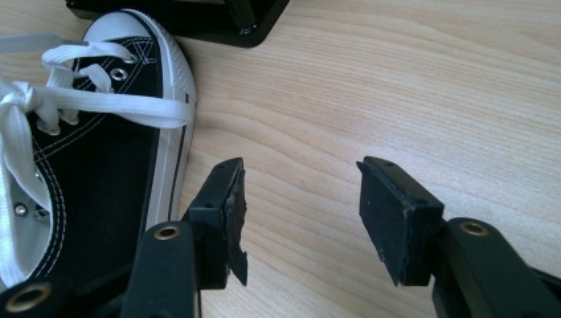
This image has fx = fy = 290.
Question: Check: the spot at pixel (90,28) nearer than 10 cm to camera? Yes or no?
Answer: No

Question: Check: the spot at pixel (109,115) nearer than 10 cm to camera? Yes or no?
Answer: No

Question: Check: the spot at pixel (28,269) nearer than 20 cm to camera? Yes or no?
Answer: Yes

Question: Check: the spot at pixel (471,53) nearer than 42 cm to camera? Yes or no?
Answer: Yes

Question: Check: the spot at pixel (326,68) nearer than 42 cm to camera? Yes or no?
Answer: Yes

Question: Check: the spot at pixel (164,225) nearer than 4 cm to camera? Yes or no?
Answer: No

